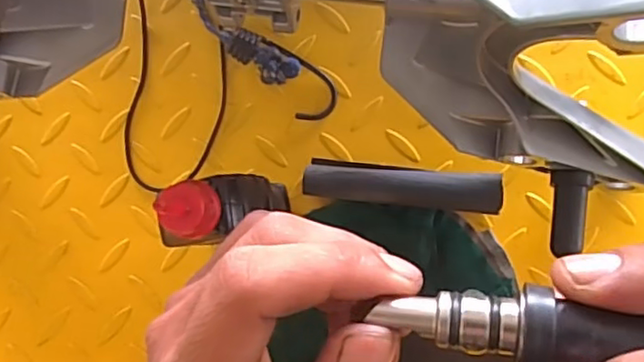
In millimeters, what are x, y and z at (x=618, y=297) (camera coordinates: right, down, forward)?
(74, 29, 154)

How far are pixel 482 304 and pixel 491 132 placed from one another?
185 mm

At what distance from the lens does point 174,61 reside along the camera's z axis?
40.7 centimetres

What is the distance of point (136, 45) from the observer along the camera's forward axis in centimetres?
40.8

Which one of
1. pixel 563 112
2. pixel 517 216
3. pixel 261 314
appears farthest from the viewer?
pixel 517 216

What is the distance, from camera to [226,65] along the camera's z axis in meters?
0.400

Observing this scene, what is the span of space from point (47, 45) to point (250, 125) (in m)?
0.127

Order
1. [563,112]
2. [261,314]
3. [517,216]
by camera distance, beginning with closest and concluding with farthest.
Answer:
[261,314]
[563,112]
[517,216]

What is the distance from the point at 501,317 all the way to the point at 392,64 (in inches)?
7.78

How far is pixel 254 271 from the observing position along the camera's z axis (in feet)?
0.528

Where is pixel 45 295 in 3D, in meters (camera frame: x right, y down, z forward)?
(-0.180, 0.074, 0.401)

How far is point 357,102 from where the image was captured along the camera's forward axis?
0.390 metres

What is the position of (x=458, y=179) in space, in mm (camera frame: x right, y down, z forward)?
(78, -1, 353)

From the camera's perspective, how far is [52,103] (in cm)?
40.9

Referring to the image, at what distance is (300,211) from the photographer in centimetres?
38.6

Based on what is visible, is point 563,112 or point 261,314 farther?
point 563,112

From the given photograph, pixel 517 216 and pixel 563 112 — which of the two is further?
pixel 517 216

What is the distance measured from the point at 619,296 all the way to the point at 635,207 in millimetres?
238

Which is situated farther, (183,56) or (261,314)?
(183,56)

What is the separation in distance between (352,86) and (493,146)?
3.98 inches

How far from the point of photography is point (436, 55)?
12.81 inches

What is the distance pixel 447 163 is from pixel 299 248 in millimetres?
232

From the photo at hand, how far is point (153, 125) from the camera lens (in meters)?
0.405
